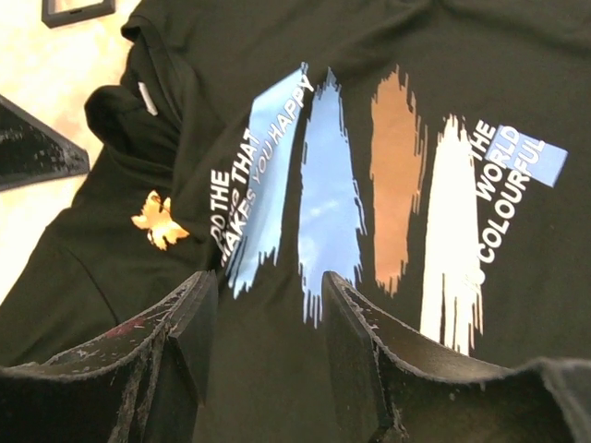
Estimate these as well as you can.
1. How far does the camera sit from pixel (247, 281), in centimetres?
Somewhere near 29.0 centimetres.
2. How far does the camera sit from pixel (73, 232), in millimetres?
It's 302 millimetres away.
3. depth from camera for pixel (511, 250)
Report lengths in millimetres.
Somewhere near 284 millimetres.
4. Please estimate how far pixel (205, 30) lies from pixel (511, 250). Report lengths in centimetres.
Roughly 31.1 centimetres.
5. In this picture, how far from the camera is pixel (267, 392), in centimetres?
Maybe 26.6 centimetres.
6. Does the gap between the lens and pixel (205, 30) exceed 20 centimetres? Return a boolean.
true
